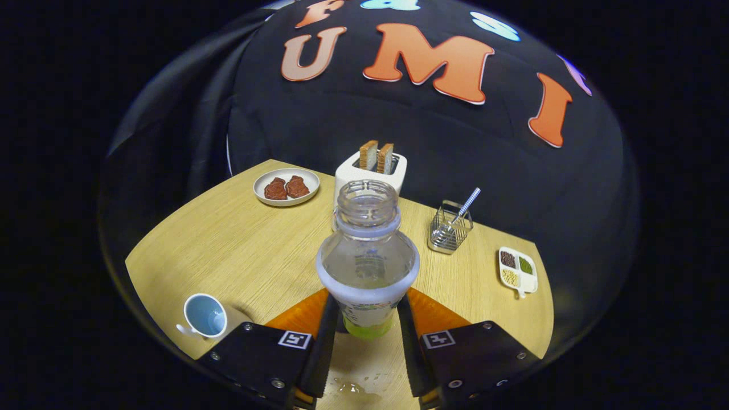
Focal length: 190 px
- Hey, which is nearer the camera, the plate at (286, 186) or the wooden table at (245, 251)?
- That's the wooden table.
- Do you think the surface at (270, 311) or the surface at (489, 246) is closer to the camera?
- The surface at (270, 311) is closer.
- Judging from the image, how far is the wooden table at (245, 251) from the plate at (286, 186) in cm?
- Approximately 26.4 cm.
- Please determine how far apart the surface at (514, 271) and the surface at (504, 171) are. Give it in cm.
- approx 31.6 cm
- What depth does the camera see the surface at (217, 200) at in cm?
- Approximately 41.1 cm.
